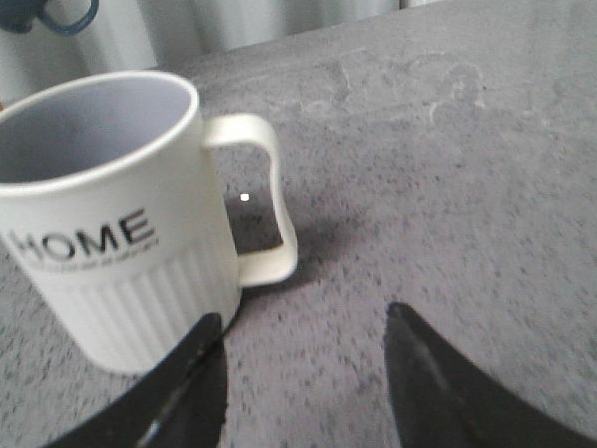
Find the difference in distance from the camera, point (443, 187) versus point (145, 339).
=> 8.4 cm.
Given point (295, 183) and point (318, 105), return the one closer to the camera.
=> That would be point (295, 183).
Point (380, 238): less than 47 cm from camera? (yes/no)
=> Yes.
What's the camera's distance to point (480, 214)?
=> Close to 24.4 cm.
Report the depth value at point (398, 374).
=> Around 10.2 cm.
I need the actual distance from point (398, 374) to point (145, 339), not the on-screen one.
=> About 11.2 cm apart.
